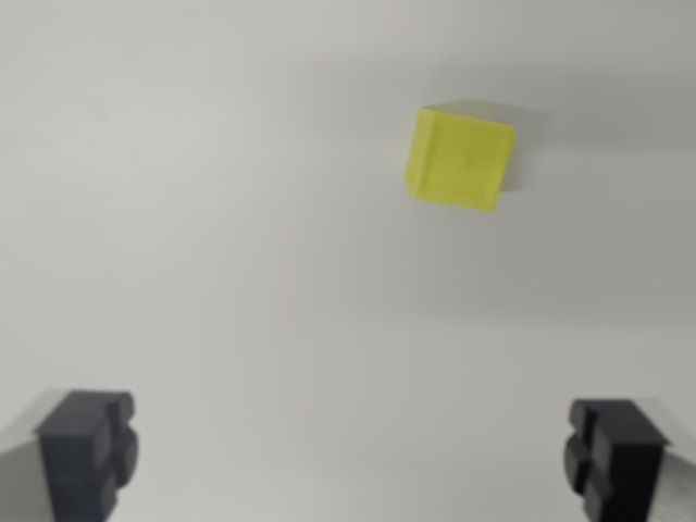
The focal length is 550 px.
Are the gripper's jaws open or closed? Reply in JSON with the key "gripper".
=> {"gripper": "open"}
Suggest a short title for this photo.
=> Lone Yellow Block
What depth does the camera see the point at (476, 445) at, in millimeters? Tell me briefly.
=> Close to 476 millimeters.
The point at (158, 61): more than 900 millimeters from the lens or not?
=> No.
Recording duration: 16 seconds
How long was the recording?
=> The recording lasted 16 seconds.
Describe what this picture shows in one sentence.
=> A yellow block sits on a plain light grey surface, with two dark gripper fingers at the lower corners of the view.
